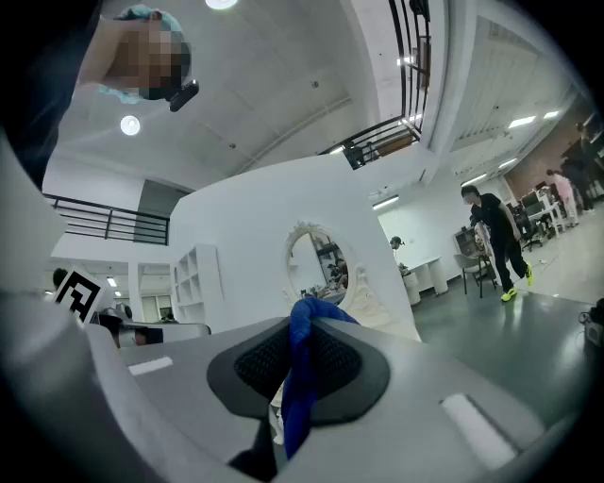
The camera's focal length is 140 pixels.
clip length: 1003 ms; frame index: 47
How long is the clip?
1003 ms
How much farther off is point [232, 241] than point [361, 257]? Measure in metres.
0.73 metres
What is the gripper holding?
A blue cloth-like item
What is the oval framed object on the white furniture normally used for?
Seeing one's reflection
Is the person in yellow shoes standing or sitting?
Standing
